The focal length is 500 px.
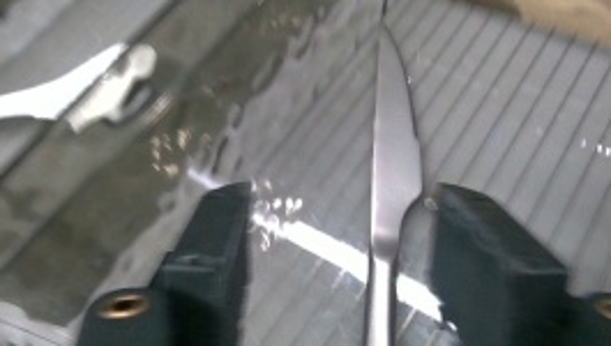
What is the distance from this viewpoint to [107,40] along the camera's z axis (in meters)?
0.288

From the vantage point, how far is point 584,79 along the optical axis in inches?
9.19

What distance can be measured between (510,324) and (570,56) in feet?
0.684

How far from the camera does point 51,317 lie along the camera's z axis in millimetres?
196

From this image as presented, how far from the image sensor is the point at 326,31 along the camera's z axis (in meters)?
0.262

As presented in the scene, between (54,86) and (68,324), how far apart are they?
0.129 meters

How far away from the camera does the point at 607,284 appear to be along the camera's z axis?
0.607 ft

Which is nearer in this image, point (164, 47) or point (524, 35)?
point (164, 47)

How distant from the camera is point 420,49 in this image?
0.255 meters

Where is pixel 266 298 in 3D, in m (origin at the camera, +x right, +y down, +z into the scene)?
(-0.016, 0.049, 0.196)

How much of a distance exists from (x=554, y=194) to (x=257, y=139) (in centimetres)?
12.9

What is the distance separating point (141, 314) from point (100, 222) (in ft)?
0.465

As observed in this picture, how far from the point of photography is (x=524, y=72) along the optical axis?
0.787 ft

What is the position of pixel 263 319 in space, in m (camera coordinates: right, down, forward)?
(-0.016, 0.057, 0.192)

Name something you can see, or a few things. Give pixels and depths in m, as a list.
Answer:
- knife (390, 160): 0.218 m

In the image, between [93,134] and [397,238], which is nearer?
[93,134]

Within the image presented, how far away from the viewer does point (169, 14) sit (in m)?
0.182

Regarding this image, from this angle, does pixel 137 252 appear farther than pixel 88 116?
Yes
